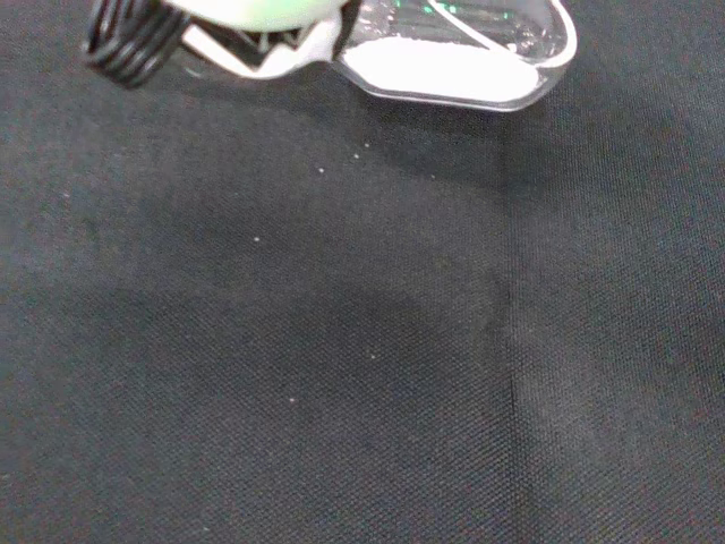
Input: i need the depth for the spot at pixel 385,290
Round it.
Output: About 0.14 metres.
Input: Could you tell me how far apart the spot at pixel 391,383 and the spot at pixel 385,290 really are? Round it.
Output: That's roughly 0.02 metres.
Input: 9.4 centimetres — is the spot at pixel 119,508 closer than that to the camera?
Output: no
